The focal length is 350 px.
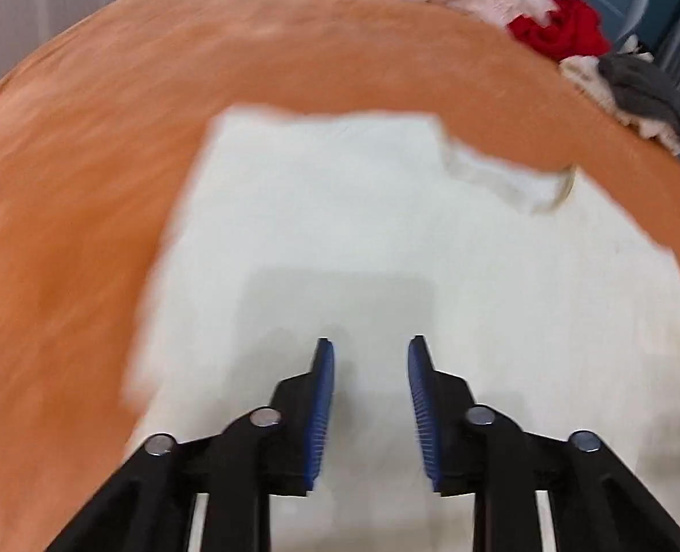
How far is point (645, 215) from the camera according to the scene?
0.39 meters

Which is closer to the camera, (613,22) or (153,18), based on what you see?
(153,18)

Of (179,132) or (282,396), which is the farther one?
(179,132)

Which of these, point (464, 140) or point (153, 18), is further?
point (153, 18)

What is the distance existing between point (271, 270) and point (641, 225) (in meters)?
0.50

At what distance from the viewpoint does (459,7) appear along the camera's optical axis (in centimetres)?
83.2

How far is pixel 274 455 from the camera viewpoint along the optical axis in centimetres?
7.1

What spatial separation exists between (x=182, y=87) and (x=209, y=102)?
0.155 feet

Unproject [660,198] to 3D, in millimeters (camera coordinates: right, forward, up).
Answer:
(612, 465, 145)

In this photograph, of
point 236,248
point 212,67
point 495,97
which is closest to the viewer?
point 236,248

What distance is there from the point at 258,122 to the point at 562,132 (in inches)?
18.64

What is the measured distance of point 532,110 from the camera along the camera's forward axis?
1.540 feet

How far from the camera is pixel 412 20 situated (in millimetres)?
632

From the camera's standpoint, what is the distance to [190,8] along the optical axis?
452 mm

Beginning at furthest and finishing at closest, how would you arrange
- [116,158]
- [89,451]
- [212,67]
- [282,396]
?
[212,67], [116,158], [89,451], [282,396]

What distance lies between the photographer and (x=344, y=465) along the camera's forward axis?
14.8 centimetres

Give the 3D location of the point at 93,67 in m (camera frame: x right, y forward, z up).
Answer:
(-0.308, 0.301, 0.247)

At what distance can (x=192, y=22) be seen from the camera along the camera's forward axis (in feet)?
1.35

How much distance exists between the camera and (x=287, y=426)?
7.9cm

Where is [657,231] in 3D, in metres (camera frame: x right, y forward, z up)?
(0.478, 0.378, 0.063)

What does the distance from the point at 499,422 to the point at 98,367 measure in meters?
0.18

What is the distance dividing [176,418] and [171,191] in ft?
0.51
